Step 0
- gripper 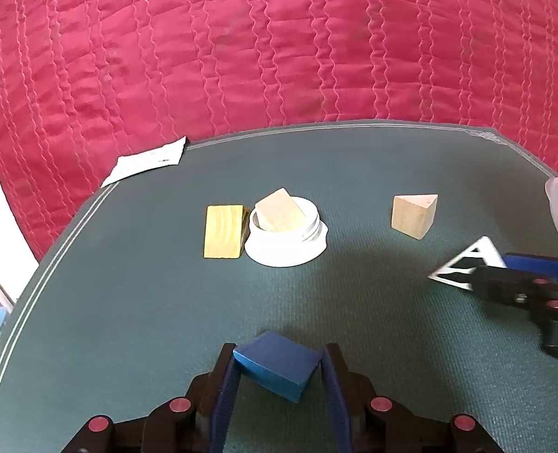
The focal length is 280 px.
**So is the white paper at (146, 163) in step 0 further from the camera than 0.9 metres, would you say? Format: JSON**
{"answer": false}

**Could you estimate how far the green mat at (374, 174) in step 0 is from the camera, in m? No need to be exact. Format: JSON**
{"answer_m": 0.30}

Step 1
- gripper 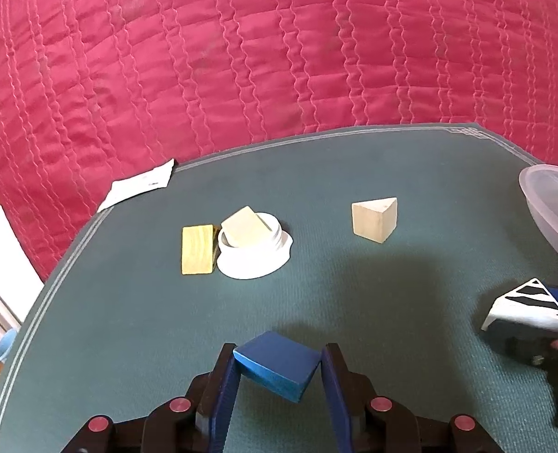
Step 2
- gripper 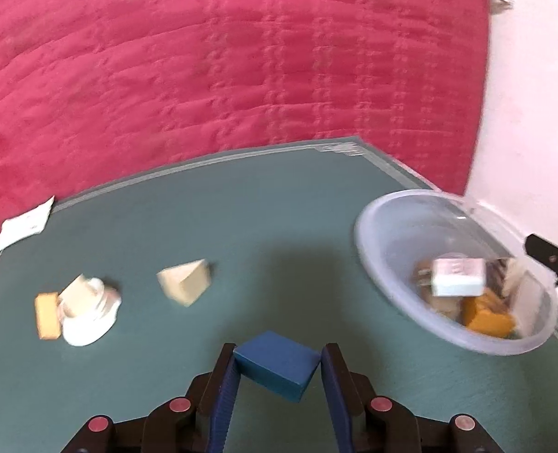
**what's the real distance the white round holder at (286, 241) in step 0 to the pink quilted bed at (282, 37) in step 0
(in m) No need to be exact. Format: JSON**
{"answer_m": 0.41}

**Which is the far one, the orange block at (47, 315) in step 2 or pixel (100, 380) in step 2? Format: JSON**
{"answer": "orange block at (47, 315) in step 2"}

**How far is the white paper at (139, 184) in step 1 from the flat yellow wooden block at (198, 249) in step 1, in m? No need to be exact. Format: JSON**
{"answer_m": 0.32}

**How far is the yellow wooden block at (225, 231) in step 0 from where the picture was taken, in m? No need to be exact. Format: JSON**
{"answer_m": 0.21}

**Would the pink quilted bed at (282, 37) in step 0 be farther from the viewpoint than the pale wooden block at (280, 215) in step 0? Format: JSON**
{"answer": true}

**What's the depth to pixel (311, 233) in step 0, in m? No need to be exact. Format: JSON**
{"answer_m": 0.20}

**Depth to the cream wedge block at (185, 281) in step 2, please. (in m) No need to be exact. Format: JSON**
{"answer_m": 0.22}

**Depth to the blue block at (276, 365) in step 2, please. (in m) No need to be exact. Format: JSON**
{"answer_m": 0.10}

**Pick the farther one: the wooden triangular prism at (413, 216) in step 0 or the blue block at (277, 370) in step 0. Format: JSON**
{"answer": "wooden triangular prism"}

